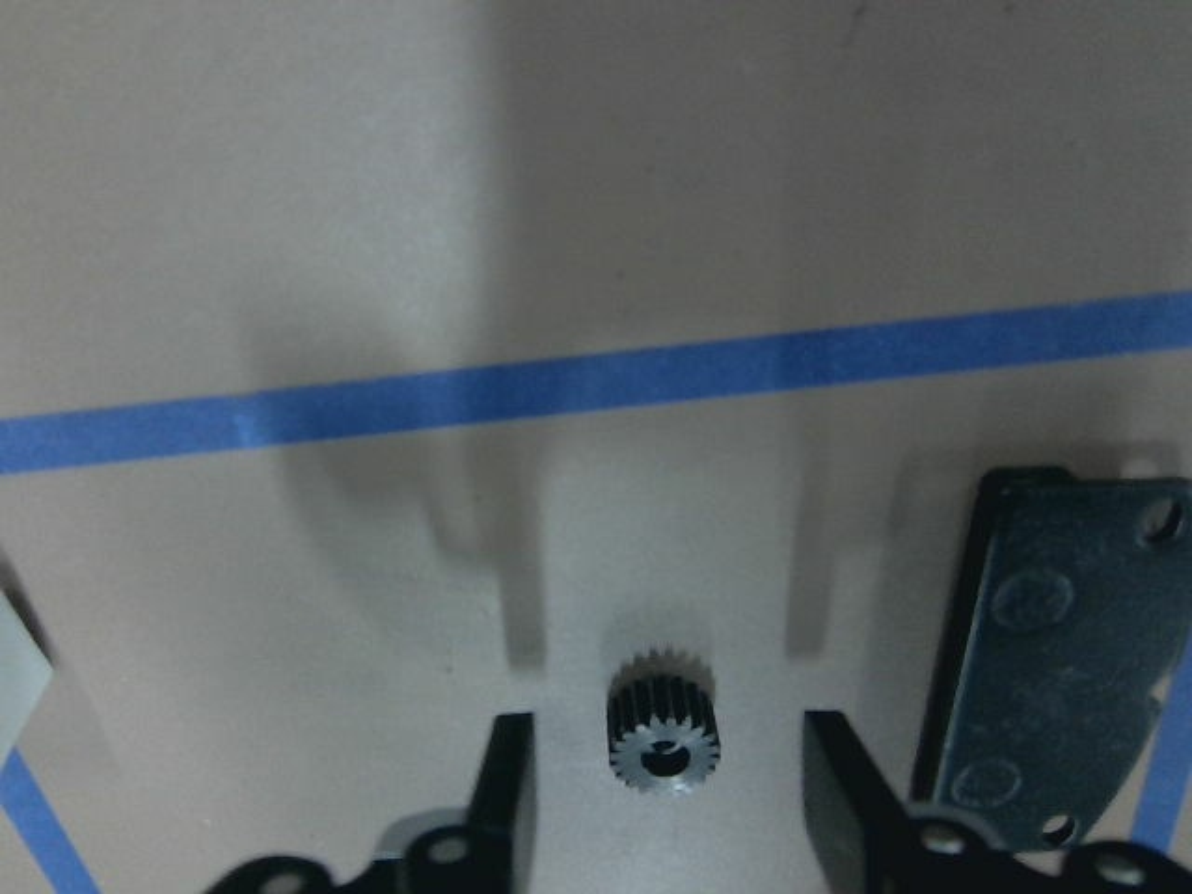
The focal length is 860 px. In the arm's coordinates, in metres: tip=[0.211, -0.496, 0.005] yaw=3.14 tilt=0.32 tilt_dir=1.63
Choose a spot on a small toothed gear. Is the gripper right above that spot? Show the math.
Small toothed gear: at (662, 731)
Spot straight below the gripper: (666, 746)
Offset right in the picture ≈ 0.000 m
Offset up in the picture ≈ 0.004 m
Picture right, in the arm's axes = (cos(yaw), sin(yaw)) = (cos(3.14), sin(3.14)) = (-1.000, 0.002)
Picture up, in the arm's axes = (-sin(yaw), cos(yaw)) = (-0.002, -1.000)
Move = offset right × picture right + offset up × picture up = 0.000 × (-1.000, 0.002) + 0.004 × (-0.002, -1.000) = (0.000, -0.004) m
New position = tip + move = (0.211, -0.496) + (0.000, -0.004) = (0.211, -0.500) m
Distance to move = √(0.000² + (-0.004)²) = 0.004 m
Lined up (within 0.02 m)? 0.004 < 0.02, so yes
